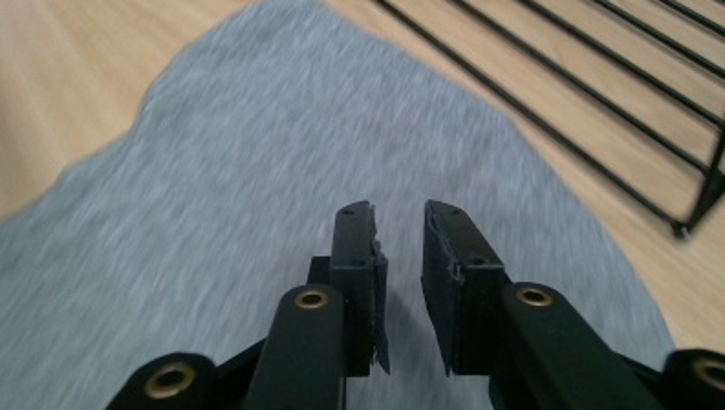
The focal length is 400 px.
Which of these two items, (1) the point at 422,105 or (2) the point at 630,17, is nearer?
(1) the point at 422,105

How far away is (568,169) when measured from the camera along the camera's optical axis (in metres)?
0.156

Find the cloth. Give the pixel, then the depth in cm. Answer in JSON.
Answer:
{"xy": [251, 171], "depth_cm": 14.8}

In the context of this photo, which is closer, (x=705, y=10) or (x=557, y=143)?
(x=557, y=143)

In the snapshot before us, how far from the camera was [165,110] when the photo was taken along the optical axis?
0.530 feet

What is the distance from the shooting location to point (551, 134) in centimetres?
16.3

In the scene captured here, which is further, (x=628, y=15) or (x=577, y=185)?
(x=628, y=15)

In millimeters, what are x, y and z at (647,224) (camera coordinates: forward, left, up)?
(145, -104, -7)

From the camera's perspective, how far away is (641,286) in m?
0.127

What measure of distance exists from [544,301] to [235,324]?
77mm

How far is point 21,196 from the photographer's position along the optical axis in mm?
141

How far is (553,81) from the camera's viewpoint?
18.1 cm

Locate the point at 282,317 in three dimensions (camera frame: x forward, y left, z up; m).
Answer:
(0.063, 0.013, -0.018)

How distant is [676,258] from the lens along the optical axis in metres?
0.138

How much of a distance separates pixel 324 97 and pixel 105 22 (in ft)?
0.378

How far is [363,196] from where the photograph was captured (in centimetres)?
13.7

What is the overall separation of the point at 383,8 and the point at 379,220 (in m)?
0.130

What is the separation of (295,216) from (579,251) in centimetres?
9.3
